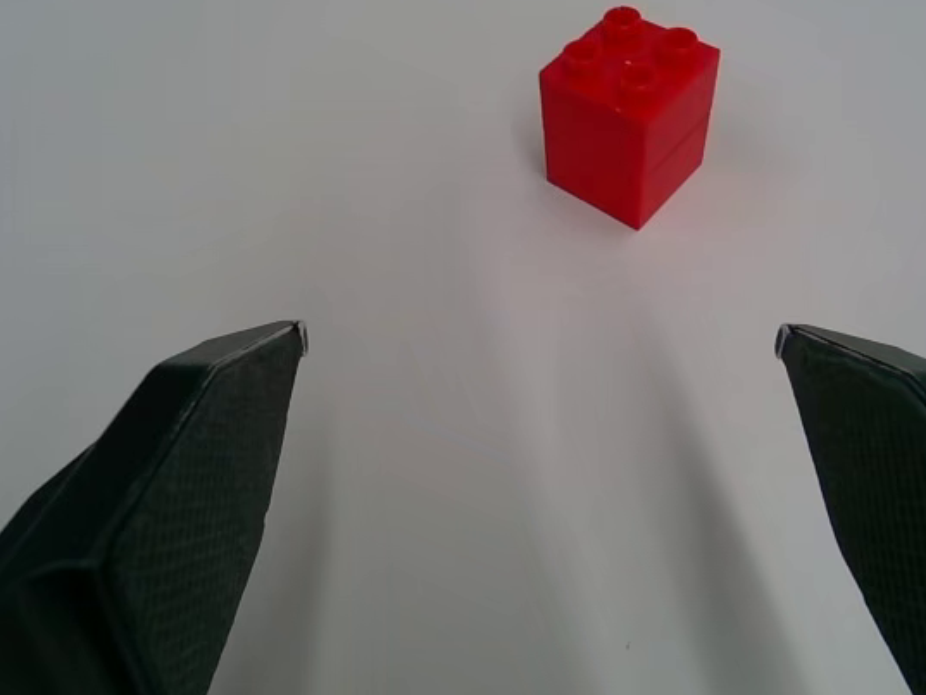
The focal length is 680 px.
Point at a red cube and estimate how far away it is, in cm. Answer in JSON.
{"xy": [626, 93], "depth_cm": 15.6}
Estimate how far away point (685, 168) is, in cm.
18.3
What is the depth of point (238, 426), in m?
0.078
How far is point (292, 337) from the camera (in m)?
0.098
